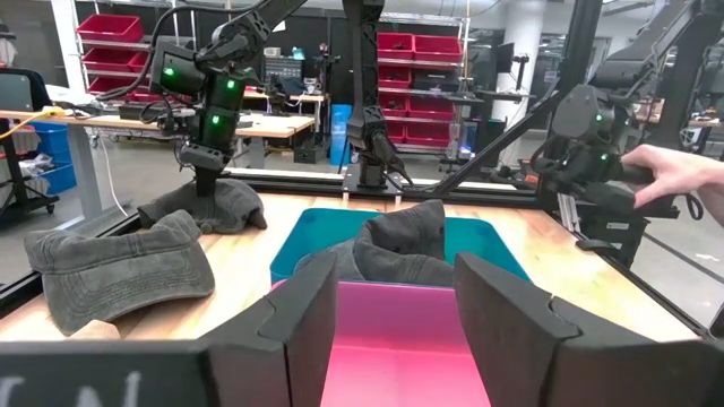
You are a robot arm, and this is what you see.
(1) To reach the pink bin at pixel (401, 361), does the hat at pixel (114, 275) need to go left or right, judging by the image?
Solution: right
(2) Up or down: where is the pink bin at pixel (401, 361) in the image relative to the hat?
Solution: down
